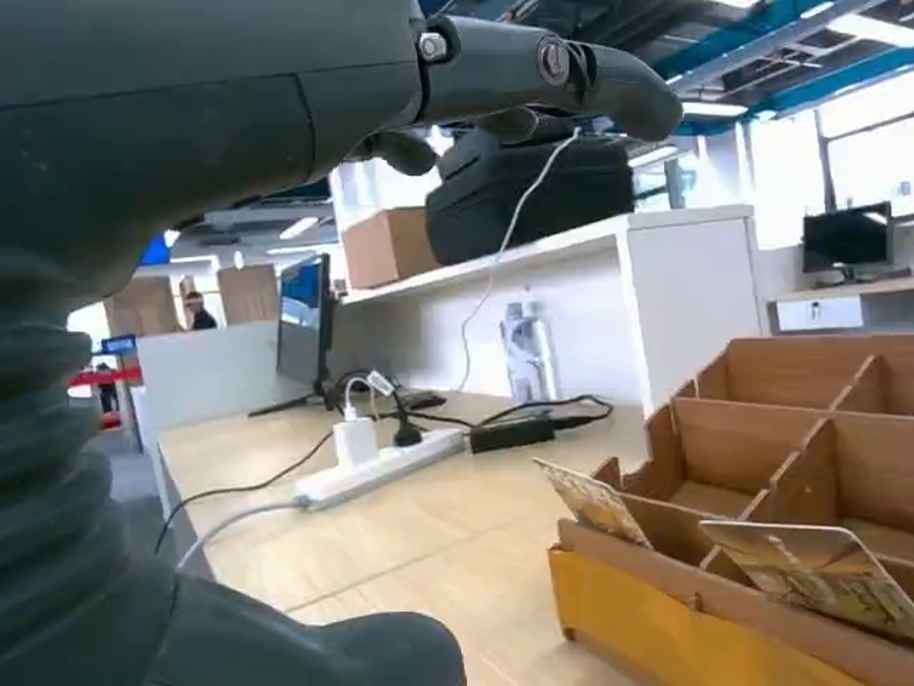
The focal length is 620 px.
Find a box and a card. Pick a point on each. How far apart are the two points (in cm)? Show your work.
Box: at (389, 253), depth ≈ 100.1 cm
Card: at (813, 568), depth ≈ 18.8 cm
Offset in the image plane ≈ 38.6 cm
Depth offset = 100.1 − 18.8 = 81.3 cm
Distance = √(offset in the image plane² + depth offset²) = √(38.6² + 81.3²) = 90.0 cm
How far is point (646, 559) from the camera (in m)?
0.269
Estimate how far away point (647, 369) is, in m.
0.597
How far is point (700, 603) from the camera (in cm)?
24.4
